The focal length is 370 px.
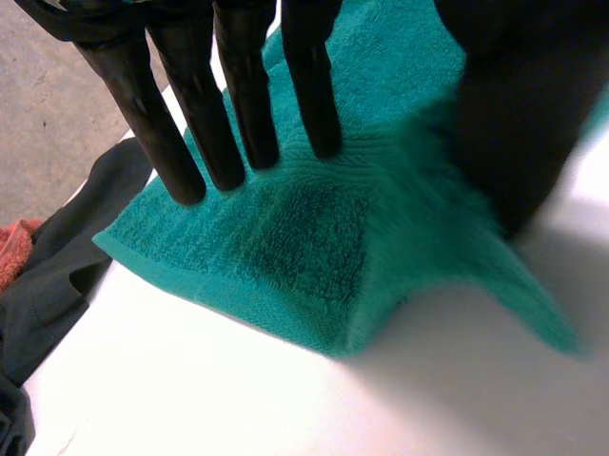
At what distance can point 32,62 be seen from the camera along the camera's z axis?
0.575 m

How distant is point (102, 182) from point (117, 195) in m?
0.037

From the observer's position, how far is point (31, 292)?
271 mm

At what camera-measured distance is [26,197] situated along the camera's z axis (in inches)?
24.48

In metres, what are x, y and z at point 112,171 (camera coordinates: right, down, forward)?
(-0.206, -0.064, 0.398)

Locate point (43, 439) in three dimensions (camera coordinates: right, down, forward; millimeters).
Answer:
(-156, 124, 221)

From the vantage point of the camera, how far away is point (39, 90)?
23.21 inches

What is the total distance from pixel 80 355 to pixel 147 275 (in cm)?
7.3

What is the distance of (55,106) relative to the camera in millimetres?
607

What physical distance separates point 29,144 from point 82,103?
4.26 inches

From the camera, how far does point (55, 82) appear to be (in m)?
0.597

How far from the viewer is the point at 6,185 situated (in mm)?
601

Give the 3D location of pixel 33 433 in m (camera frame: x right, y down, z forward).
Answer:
(-0.168, 0.125, 0.229)

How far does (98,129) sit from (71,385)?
544mm

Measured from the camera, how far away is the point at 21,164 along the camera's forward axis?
1.987 feet

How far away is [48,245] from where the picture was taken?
0.377 metres
